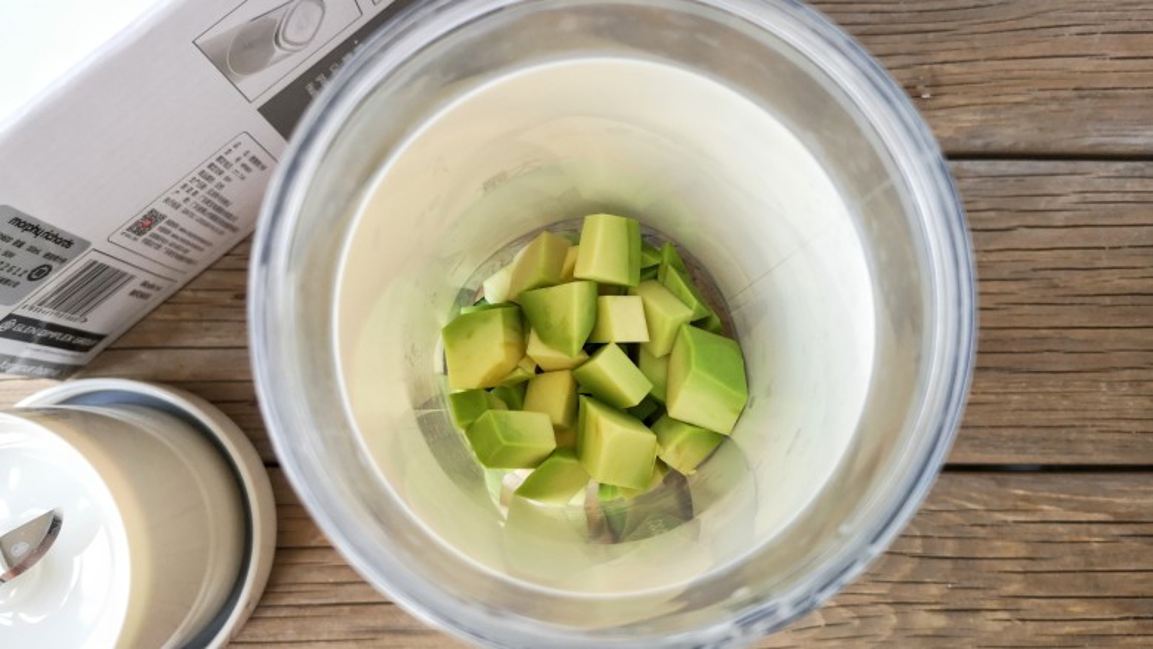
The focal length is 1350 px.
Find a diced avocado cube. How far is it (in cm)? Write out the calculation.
Pixel: (705, 380)
Opposite edges: (695, 327), (717, 432)
Apparent size = sqrt((717 - 695)^2 + (432 - 327)^2) = 107 px
Physical size: about 2.1 cm
Distance = focal length * physical size / apparent size = 1350 * 2.1 / 107 = 26.5 cm
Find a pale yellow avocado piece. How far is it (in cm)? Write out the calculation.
Pixel: (614, 445)
Opposite edges: (578, 405), (648, 485)
Apparent size = sqrt((648 - 578)^2 + (485 - 405)^2) = 106 px
Physical size: about 2.0 cm
Distance = focal length * physical size / apparent size = 1350 * 2.0 / 106 = 25.5 cm
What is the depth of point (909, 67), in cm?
30.9
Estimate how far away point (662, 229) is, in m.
0.289
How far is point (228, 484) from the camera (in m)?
0.298
